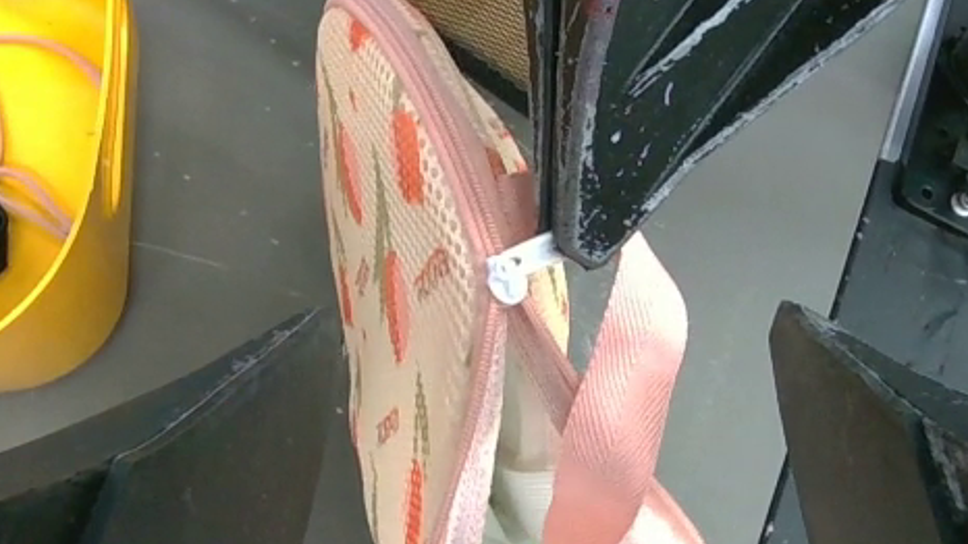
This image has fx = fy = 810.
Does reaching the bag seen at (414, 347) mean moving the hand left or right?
left
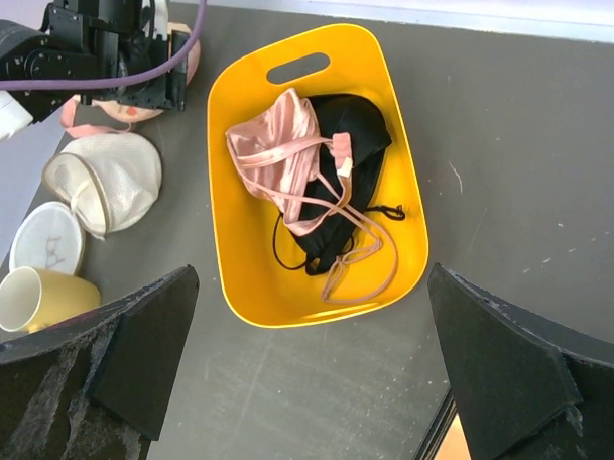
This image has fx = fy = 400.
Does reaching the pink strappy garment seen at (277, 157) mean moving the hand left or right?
left
